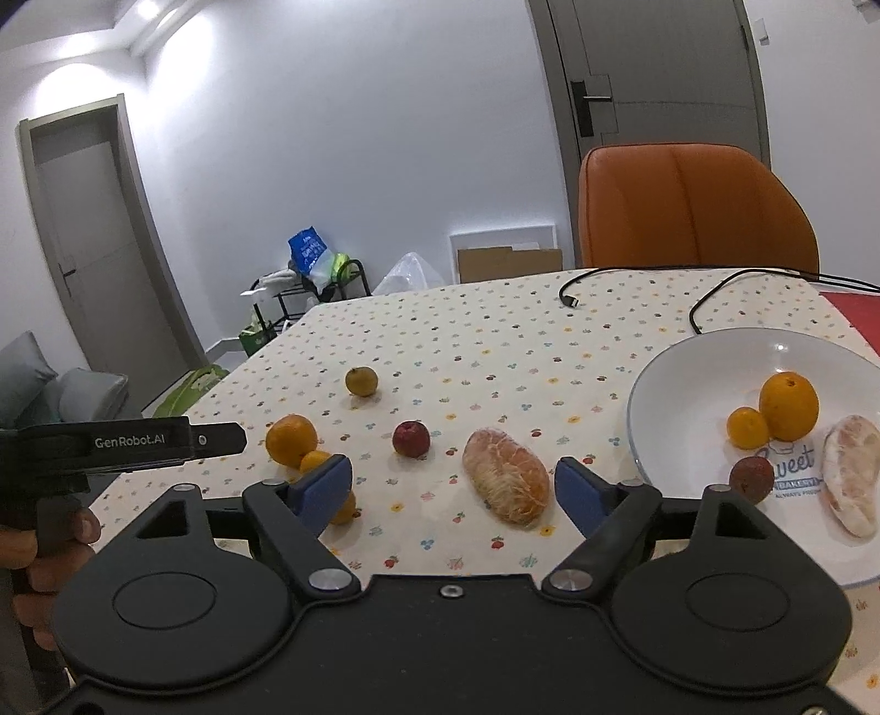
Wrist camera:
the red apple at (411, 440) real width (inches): 1
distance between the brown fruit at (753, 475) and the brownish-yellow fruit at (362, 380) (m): 0.29
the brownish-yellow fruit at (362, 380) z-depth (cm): 34
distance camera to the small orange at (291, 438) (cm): 27
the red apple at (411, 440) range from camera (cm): 26
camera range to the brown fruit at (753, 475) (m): 0.16
